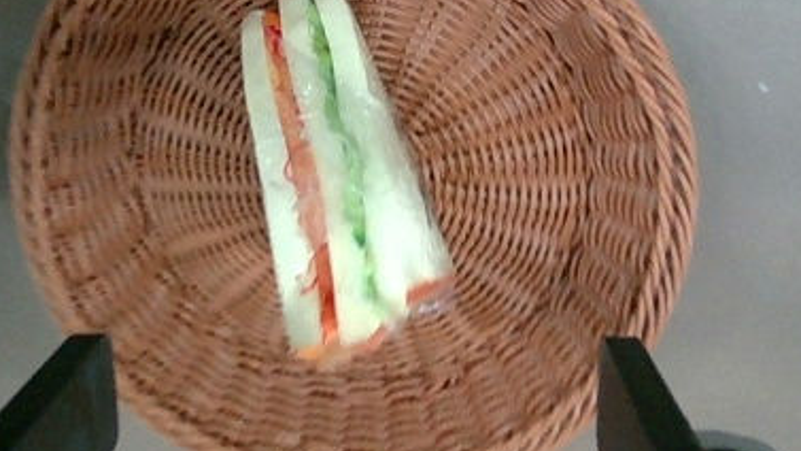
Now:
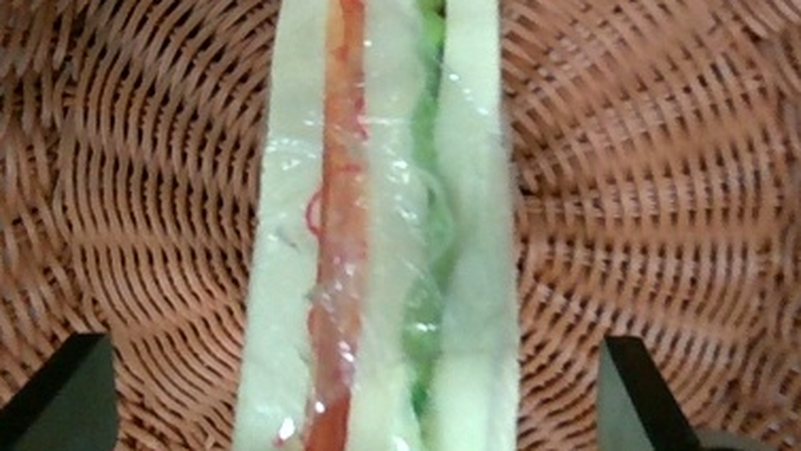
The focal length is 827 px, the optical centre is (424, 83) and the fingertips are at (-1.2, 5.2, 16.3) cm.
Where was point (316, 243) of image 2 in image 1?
[292, 184]
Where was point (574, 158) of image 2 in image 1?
[439, 105]
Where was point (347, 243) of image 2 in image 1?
[307, 180]
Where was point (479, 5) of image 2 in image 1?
[348, 40]
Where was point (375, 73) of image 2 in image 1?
[299, 92]
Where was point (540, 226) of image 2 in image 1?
[435, 150]
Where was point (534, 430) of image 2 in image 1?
[462, 262]
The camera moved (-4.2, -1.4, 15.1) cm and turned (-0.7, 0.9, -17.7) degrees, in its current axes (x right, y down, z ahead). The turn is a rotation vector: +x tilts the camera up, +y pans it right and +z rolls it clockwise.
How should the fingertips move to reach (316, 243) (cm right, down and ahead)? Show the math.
Same point in image 1: (292, 184)
Lens distortion: small
Corrected for the turn = (292, 184) rotated by (0.7, -0.9, 17.7) degrees = (256, 127)
Disparity in y = 127 - 243 = -116 px
Pixels from centre = 127 - 83 = 44 px
Depth = (focal length * move down - pixels from centre * move ahead) / disparity = (827 * (-1.4) - 44 * 15.1) / (-116) = (-1157.8 - 664.4) / (-116) = -1822.2 / (-116) = 15.7 cm
Right of the camera = (x - centre x) * depth / focal length = (316 - 424) * 15.7 / 827 = -2.1 cm
Down from the camera = (y - centre y) * depth / focal length = (243 - 83) * 15.7 / 827 = 3.0 cm
Offset = (right, down, depth) - fingertips = (-2.1, 3.0, 15.7) - (-1.2, 5.2, 16.3) = (-0.9, -2.2, -0.6) cm
Between the fingers? no
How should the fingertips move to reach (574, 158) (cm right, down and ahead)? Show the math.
Same point in image 1: (439, 105)
Lens distortion: small
Corrected for the turn = (439, 105) rotated by (0.7, -0.9, 17.7) degrees = (420, 97)
Disparity in x = 420 - 574 = -154 px
Pixels from centre = 420 - 424 = -4 px
Depth = (focal length * move right - pixels from centre * move ahead) / disparity = (827 * (-4.2) - (-4) * 15.1) / (-154) = (-3473.4 - (-60.4)) / (-154) = -3413 / (-154) = 22.2 cm
Right of the camera = (x - centre x) * depth / focal length = (574 - 424) * 22.2 / 827 = 4.0 cm
Down from the camera = (y - centre y) * depth / focal length = (158 - 83) * 22.2 / 827 = 2.0 cm
Offset = (right, down, depth) - fingertips = (4.0, 2.0, 22.2) - (-1.2, 5.2, 16.3) = (5.2, -3.2, 5.9) cm
Between the fingers? no
